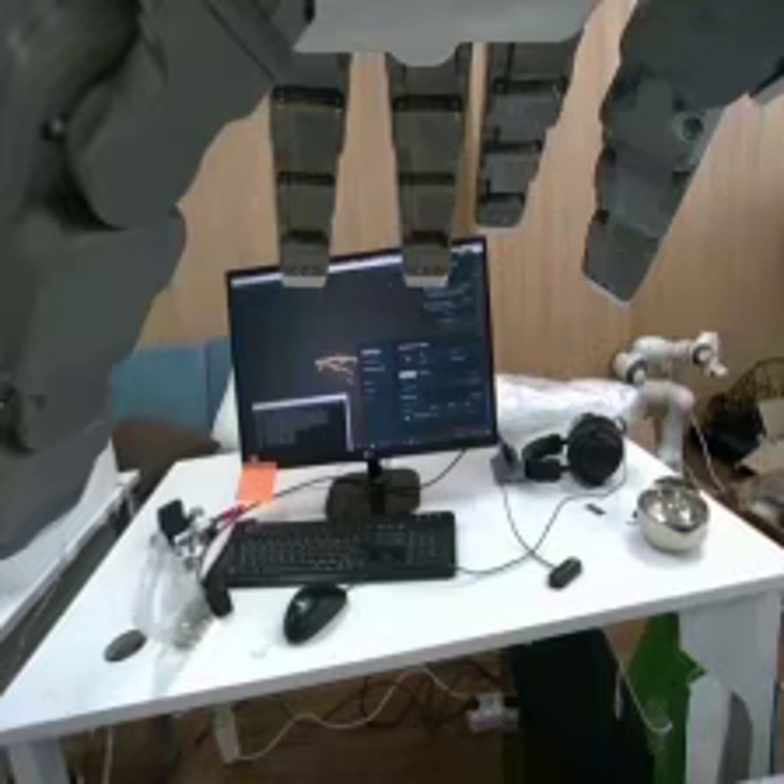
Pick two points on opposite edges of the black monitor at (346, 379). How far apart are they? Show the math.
True size ~ 52.6 cm
Opposite edges: (239, 389), (490, 368)
Apparent size = sqrt((490 - 239)**2 + (389 - 368)**2) = 252 px
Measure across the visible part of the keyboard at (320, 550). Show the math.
True size ~ 41.2 cm
Opposite edges: (228, 555), (452, 545)
Apparent size = sqrt((452 - 228)**2 + (555 - 545)**2) = 224 px
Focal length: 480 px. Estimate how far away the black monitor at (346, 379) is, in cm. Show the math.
Distance from the camera = focal length * true size / apparent size = 480 * 52.6 / 252 = 100.2 cm
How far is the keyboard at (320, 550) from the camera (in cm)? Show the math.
Distance from the camera = focal length * true size / apparent size = 480 * 41.2 / 224 = 88.3 cm
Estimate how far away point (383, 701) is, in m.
1.569
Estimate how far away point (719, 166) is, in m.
2.753
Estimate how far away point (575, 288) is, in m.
2.693
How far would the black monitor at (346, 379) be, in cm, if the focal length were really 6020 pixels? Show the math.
Distance from the camera = focal length * true size / apparent size = 6020 * 52.6 / 252 = 1256.6 cm
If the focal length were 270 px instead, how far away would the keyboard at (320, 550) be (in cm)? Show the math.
Distance from the camera = focal length * true size / apparent size = 270 * 41.2 / 224 = 49.7 cm
